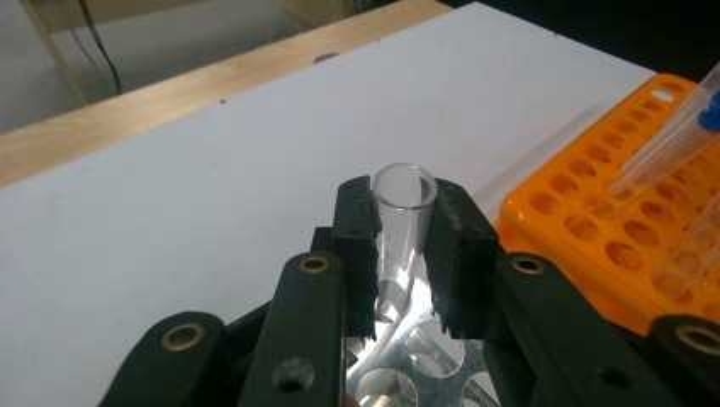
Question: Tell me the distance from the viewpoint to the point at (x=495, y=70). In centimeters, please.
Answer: about 39.4 cm

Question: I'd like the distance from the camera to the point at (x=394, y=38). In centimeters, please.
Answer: about 43.7 cm

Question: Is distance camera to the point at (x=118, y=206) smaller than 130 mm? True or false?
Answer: false

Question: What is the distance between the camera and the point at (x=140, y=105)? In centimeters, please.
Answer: about 35.9 cm

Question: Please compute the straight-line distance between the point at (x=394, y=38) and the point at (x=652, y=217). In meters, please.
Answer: about 0.334 m

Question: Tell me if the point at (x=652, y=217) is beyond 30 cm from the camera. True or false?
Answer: false

